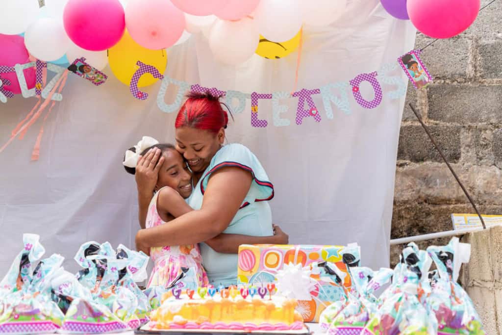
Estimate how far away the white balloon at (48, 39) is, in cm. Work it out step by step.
Edges: (47, 17), (47, 61)
Physical size ≈ 16.9 cm
Apparent size = 61 − 17 = 44 px
Focal length ≈ 580 px
Distance = focal length × physical size ÷ apparent size = 580 × 16.9 ÷ 44 = 222.8 cm
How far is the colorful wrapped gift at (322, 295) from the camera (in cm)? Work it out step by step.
Edges: (237, 266), (360, 264)
Physical size ≈ 32.8 cm
Apparent size = √((360 − 237)² + (266 − 264)²) = 123 px
Distance = focal length × physical size ÷ apparent size = 580 × 32.8 ÷ 123 = 154.7 cm
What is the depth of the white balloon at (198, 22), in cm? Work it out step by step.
Edges: (184, 15), (216, 18)
Physical size ≈ 12.3 cm
Apparent size = √((216 − 184)² + (18 − 15)²) = 32 px
Distance = focal length × physical size ÷ apparent size = 580 × 12.3 ÷ 32 = 222.9 cm
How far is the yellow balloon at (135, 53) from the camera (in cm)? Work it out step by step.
Edges: (110, 48), (163, 74)
Physical size ≈ 24.2 cm
Apparent size = √((163 − 110)² + (74 − 48)²) = 59 px
Distance = focal length × physical size ÷ apparent size = 580 × 24.2 ÷ 59 = 237.9 cm
